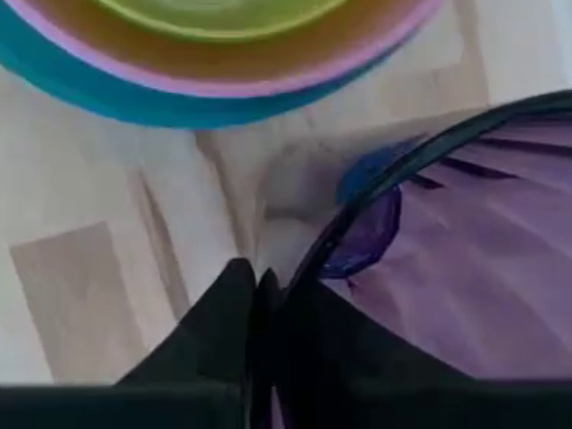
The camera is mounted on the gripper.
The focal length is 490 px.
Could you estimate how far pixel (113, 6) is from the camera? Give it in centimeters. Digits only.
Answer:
11.9
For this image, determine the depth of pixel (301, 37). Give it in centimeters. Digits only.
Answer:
13.2
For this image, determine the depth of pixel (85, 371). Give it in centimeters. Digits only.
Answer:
21.6
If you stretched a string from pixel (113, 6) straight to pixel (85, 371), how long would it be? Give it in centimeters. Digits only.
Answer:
16.5
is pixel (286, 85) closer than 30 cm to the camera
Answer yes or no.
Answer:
yes
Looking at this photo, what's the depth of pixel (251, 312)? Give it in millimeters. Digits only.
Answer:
79
